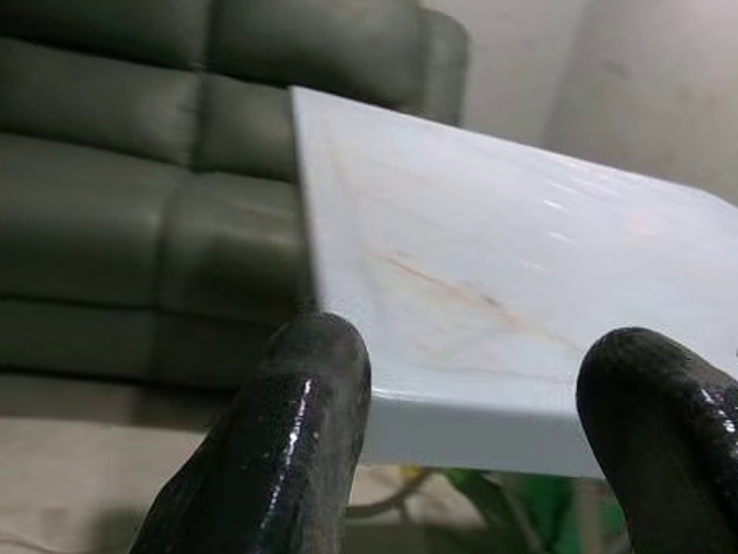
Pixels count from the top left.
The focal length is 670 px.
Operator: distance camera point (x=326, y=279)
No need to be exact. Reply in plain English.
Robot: The camera is 0.39 meters from point (x=326, y=279).
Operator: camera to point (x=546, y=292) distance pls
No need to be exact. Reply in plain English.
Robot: It's 0.47 meters away.
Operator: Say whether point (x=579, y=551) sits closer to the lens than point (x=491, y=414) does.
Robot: No.
